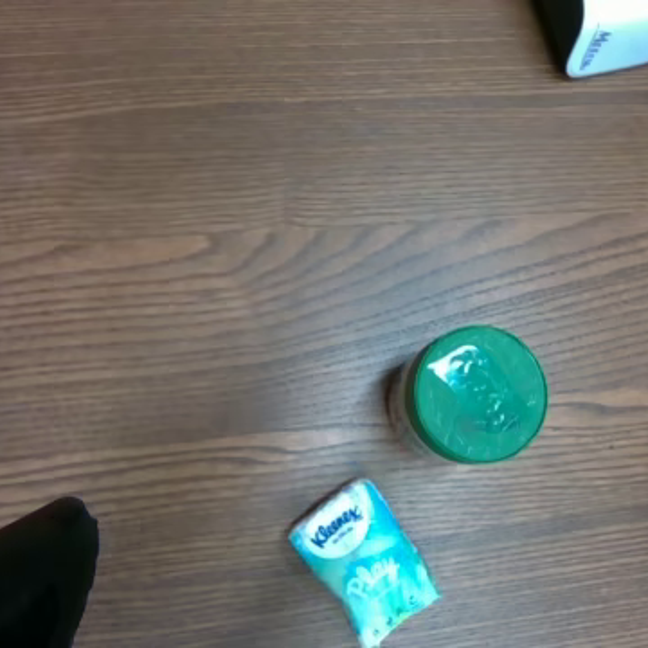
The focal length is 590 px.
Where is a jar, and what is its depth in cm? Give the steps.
Location: (468, 389)
Opposite edges: (422, 449), (525, 346)
Size in pixels = √((525 - 422)² + (449 - 346)²) = 146 px
Physical size ≈ 6.9 cm
Distance = focal length × physical size / size in pixels = 590 × 6.9 / 146 = 27.9 cm
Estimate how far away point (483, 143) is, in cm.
39.6
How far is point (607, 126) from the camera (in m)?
0.414
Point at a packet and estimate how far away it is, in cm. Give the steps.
Location: (353, 546)
Opposite edges: (328, 587), (404, 536)
Size in pixels = √((404 - 328)² + (587 - 536)²) = 92 px
Physical size ≈ 4.6 cm
Distance = focal length × physical size / size in pixels = 590 × 4.6 / 92 = 29.5 cm
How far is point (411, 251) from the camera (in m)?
0.373
